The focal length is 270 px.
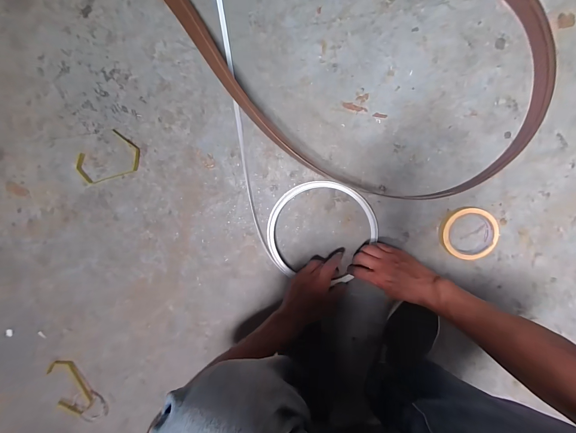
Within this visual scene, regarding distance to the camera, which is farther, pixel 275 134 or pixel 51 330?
pixel 51 330

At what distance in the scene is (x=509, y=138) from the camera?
1.688 feet

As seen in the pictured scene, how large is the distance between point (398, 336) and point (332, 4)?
64.5 centimetres

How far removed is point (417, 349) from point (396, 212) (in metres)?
0.269

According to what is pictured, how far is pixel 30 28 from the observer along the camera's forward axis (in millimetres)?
576

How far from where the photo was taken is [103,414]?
68.9cm

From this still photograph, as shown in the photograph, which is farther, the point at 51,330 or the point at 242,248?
the point at 51,330

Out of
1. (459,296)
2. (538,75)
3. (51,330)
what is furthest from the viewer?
(51,330)

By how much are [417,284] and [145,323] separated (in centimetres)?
59.3

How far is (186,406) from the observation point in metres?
0.221

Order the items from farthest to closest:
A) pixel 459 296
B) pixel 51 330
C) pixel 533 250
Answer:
1. pixel 51 330
2. pixel 533 250
3. pixel 459 296

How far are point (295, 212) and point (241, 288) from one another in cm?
20.8

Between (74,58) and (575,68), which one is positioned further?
(74,58)

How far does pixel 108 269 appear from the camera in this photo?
0.633 m

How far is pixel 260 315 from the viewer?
607 mm

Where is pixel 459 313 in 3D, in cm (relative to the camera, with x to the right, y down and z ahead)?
(25.6, 14.5, 40.8)

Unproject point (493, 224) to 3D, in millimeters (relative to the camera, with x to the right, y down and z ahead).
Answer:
(387, 14, 517)

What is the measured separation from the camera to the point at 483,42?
0.497 metres

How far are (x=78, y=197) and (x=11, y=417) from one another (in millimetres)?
642

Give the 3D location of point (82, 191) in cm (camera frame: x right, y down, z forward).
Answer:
(-46.3, -5.7, 61.8)

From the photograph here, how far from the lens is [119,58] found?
572 mm

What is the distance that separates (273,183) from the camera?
56.4 centimetres

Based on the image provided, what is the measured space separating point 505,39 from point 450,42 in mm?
91
